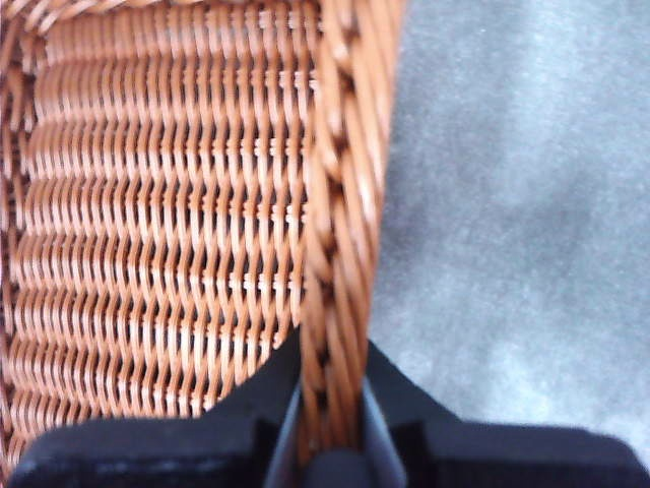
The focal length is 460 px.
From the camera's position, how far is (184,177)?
15.7 cm

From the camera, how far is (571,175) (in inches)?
5.35

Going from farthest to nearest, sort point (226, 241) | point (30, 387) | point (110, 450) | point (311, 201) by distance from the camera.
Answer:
point (30, 387) → point (226, 241) → point (311, 201) → point (110, 450)

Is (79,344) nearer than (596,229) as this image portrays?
No

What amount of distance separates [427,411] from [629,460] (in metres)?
0.035

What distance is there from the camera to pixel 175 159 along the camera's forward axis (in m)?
0.157

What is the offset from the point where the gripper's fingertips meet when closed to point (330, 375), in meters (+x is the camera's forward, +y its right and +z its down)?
(-0.043, 0.000, 0.000)

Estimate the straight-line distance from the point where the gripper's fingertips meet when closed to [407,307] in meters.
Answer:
0.030

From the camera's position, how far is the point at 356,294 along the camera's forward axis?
8.8 cm

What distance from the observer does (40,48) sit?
17.5 centimetres

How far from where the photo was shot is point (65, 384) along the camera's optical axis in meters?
0.173

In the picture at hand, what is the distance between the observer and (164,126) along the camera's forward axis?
0.161 meters

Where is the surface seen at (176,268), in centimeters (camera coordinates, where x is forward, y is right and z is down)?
(16.0, -5.5, 0.9)

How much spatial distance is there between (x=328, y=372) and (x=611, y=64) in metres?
0.119

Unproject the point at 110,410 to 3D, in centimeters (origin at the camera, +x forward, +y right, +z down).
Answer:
(16.9, -8.2, 6.2)

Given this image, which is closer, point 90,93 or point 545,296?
point 545,296

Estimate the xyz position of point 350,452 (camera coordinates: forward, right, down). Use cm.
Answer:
(8.1, 0.3, 3.7)

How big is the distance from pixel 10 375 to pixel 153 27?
0.144 metres

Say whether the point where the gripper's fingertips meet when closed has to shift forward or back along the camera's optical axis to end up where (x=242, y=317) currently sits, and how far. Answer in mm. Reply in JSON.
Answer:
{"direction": "forward", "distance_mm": 22}

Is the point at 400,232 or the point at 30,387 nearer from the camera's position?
the point at 400,232

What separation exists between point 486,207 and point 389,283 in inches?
1.54

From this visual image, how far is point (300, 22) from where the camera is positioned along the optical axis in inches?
5.81

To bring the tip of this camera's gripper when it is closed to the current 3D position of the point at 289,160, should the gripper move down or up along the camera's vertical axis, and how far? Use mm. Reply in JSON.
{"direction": "up", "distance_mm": 53}

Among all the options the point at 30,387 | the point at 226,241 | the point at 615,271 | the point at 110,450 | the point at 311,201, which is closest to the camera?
the point at 110,450

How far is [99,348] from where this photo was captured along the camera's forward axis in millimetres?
168

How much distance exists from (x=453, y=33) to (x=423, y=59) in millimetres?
12

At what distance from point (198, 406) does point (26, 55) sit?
0.146 metres
